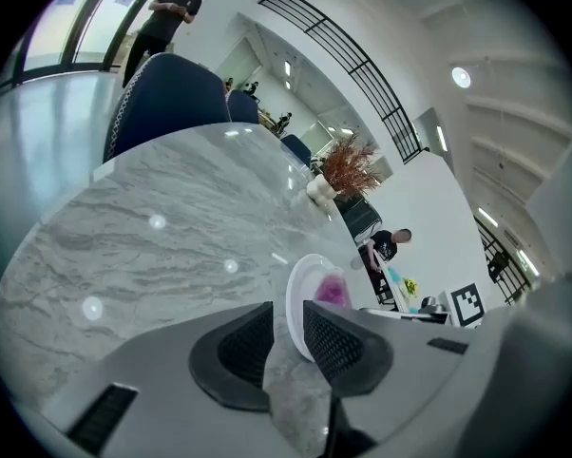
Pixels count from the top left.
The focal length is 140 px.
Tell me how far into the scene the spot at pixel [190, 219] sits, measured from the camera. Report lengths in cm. 13cm
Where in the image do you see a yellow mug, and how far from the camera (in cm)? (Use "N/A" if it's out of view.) N/A
